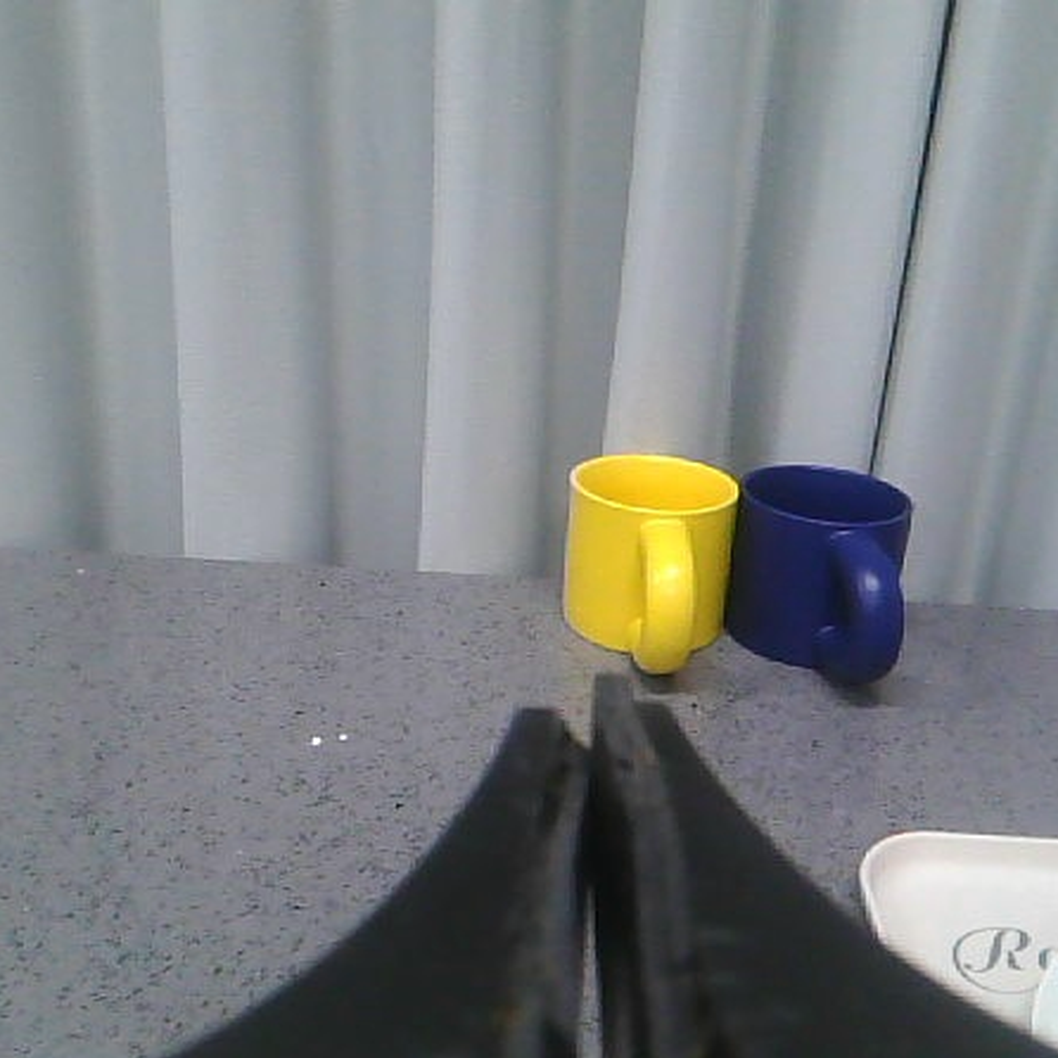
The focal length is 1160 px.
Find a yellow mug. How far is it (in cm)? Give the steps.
Pixel: (648, 515)
Edges: (565, 559), (726, 568)
Apparent size = sqrt((726 - 565)^2 + (568 - 559)^2) = 161 px
Real size: about 8.5 cm
Distance from the camera = focal length * real size / apparent size = 1160 * 8.5 / 161 = 61.2 cm
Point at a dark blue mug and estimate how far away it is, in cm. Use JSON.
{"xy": [824, 532], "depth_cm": 56.9}
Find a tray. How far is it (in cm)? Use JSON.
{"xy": [976, 907], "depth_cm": 42.9}
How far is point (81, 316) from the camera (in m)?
0.661
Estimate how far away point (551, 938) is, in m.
0.082
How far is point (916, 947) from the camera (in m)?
0.407
